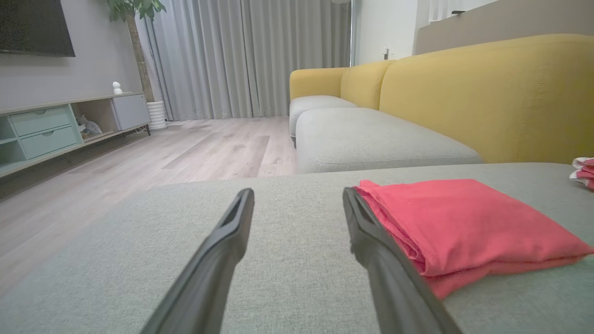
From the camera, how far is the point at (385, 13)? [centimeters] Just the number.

208.7

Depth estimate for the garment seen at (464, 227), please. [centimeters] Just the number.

22.1

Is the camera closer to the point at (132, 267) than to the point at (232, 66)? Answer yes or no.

yes

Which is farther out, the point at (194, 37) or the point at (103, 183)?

point at (194, 37)

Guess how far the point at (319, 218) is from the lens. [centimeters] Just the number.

31.1

